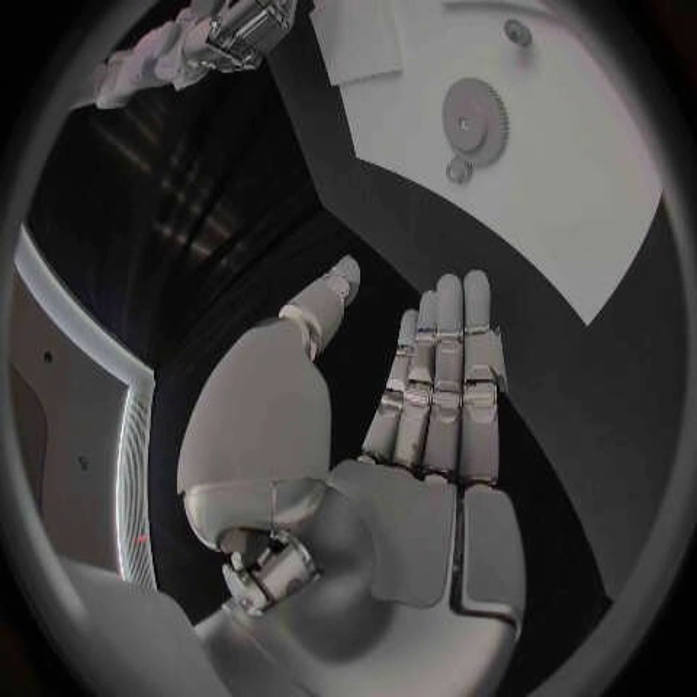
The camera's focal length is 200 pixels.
**how far away is the spot at pixel column 411, row 205 from the camera in this shot
[A] 2 inches
[B] 4 inches
[C] 6 inches
[D] 9 inches**
D

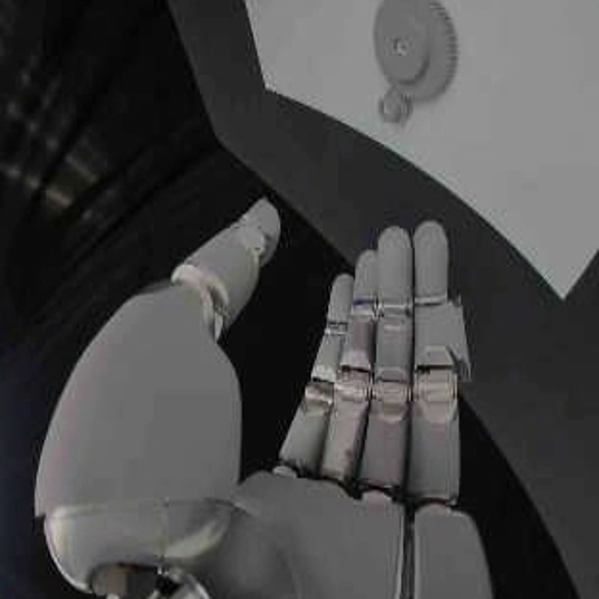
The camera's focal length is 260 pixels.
**how far away is the spot at pixel column 400, row 98 from the camera in this shot
[A] 3 inches
[B] 6 inches**
B

